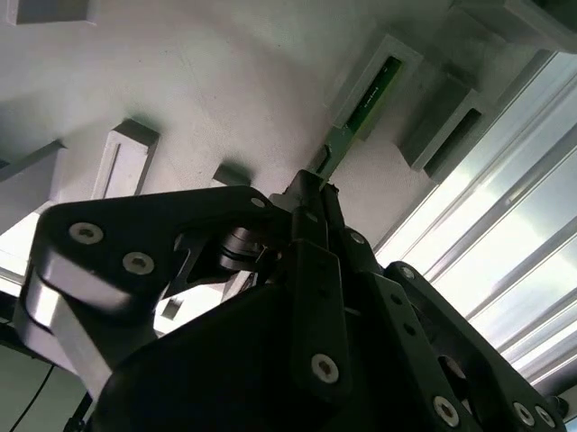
How far does the ram at pixel [371, 97] sit from point [83, 253]?
A. 0.106 metres
B. 0.058 metres
A. 0.106 metres
If you measured straight from point [182, 193] to point [281, 233] with a ruler, what would you get?
A. 0.016 metres
B. 0.033 metres
B. 0.033 metres
Is the ram at pixel [371, 97] more than 0.081 metres from where the picture was taken?
A. Yes
B. No
A. Yes
From this vantage point, how far off is point [415, 118]?
A. 0.103 metres
B. 0.153 metres
B. 0.153 metres
